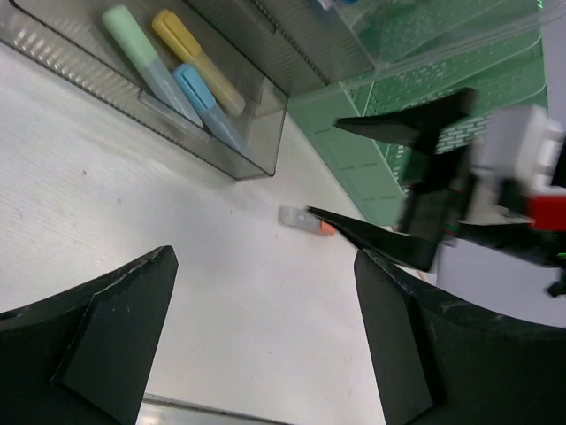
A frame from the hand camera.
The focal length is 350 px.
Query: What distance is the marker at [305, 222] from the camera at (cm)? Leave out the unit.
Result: 46.7
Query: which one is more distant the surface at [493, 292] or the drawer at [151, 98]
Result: surface at [493, 292]
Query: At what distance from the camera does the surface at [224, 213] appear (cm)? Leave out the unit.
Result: 37.6
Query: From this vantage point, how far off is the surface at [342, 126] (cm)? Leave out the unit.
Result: 32.7
